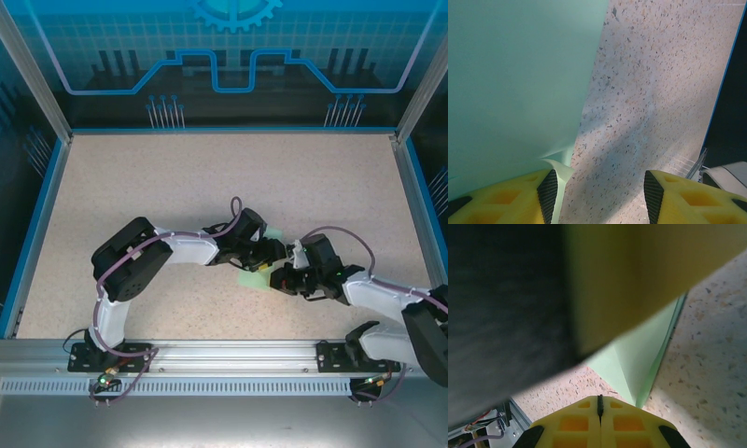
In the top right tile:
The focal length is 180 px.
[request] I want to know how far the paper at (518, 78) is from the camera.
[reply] The camera is 2.7 inches from the paper at (518, 78).
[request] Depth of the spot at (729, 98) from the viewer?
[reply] Close to 18.3 inches.
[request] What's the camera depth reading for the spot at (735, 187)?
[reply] It's roughly 3.2 inches from the lens.
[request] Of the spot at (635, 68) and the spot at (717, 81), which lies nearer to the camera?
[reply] The spot at (635, 68) is closer.
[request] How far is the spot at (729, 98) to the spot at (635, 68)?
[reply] I get 18.2 inches.
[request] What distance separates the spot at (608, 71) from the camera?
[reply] 4.1 inches.
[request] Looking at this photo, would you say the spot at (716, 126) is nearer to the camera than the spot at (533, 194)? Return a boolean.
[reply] False
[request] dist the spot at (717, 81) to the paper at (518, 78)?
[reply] ~16.0 inches
